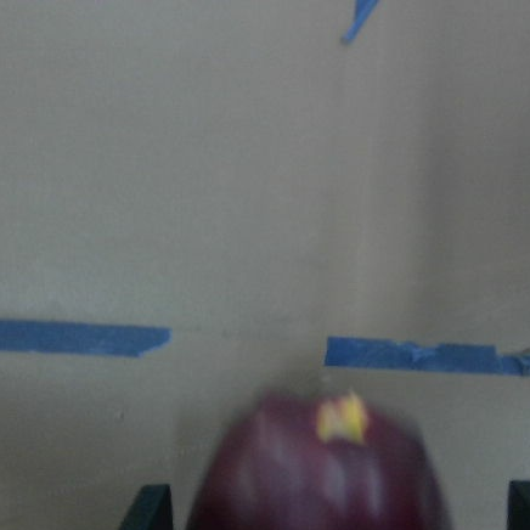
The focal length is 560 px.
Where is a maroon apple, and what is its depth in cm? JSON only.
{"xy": [320, 492], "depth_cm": 16.6}
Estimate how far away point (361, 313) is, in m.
0.189
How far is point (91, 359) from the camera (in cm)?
18.0
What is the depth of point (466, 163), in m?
0.190
